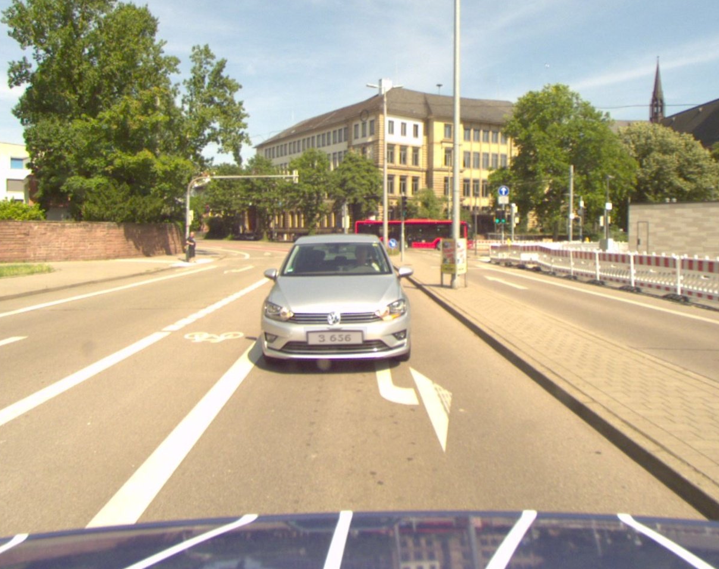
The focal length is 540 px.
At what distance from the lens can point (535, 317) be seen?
984cm

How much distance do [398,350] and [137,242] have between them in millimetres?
32856

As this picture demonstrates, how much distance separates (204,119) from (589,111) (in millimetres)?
49565

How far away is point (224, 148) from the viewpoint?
38.5m

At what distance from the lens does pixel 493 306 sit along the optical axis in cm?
1131

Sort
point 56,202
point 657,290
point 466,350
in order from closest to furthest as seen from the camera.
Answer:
point 466,350 → point 657,290 → point 56,202

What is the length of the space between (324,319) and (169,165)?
32.5 m

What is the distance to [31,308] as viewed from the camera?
43.5 ft

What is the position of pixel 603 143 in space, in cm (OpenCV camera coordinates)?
(2875, -1670, 6360)

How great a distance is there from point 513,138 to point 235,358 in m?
69.8

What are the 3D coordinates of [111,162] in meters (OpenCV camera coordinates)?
(-15.93, -7.86, 33.88)

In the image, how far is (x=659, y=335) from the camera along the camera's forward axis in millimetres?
9073

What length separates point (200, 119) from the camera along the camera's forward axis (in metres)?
39.3

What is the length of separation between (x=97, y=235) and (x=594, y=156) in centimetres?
6036

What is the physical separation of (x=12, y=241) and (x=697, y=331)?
29745 mm

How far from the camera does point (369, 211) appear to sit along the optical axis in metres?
71.5

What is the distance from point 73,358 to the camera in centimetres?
782

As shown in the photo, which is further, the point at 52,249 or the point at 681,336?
the point at 52,249

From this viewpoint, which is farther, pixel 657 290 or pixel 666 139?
pixel 666 139

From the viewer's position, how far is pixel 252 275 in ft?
73.6

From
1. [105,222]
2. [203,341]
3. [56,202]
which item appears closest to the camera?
[203,341]

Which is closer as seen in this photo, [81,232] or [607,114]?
[81,232]

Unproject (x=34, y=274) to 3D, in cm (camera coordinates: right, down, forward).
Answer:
(-1236, -41, 2031)
